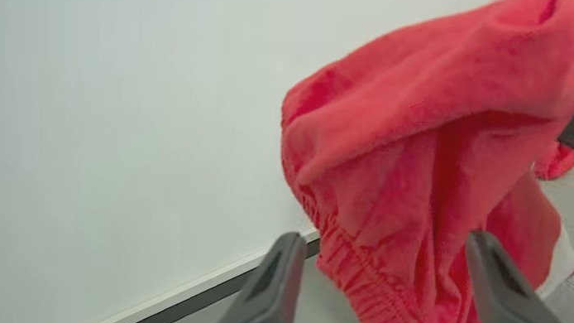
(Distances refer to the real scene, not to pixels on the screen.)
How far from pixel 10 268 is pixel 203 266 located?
28.6 cm

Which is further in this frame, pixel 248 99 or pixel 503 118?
pixel 248 99

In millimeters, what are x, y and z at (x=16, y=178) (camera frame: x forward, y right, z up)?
(600, -345, -25)

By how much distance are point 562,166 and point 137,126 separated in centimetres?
59.6

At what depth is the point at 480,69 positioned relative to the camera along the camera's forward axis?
0.10 metres

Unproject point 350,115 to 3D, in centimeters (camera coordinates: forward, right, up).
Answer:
(12.7, 2.0, 1.4)

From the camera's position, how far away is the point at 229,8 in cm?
65.4

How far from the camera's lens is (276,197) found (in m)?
0.82

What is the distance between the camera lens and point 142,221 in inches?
27.79

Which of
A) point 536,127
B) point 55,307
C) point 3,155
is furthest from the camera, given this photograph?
point 55,307

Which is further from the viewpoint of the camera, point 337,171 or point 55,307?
point 55,307

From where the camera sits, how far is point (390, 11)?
0.80 meters

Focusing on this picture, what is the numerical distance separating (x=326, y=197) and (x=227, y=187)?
2.104ft

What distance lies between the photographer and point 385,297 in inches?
4.97

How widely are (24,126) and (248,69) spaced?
31.0cm

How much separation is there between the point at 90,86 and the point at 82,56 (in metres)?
0.04

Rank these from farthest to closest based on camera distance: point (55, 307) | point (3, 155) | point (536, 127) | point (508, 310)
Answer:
1. point (55, 307)
2. point (3, 155)
3. point (536, 127)
4. point (508, 310)

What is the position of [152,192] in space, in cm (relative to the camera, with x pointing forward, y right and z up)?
(69.7, -20.8, -5.2)

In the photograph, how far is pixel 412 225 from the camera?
0.12m

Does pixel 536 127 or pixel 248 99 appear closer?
pixel 536 127

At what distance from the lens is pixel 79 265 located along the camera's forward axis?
2.229 feet

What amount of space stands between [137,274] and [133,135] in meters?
0.25

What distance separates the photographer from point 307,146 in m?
0.14
